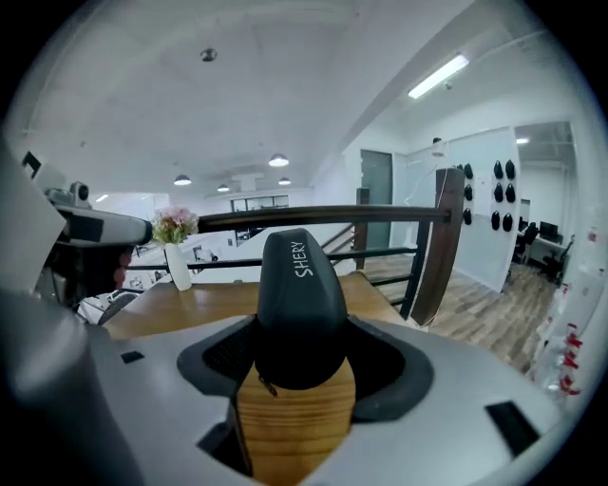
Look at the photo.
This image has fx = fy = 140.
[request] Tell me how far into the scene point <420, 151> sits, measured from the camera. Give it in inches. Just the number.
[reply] 90.6
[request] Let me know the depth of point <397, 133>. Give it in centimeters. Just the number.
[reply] 253.4
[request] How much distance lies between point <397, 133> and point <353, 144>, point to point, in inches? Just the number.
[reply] 48.5
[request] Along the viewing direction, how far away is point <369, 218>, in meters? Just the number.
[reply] 0.614
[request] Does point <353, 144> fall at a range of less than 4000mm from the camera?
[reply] yes
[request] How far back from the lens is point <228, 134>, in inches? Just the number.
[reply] 120.6
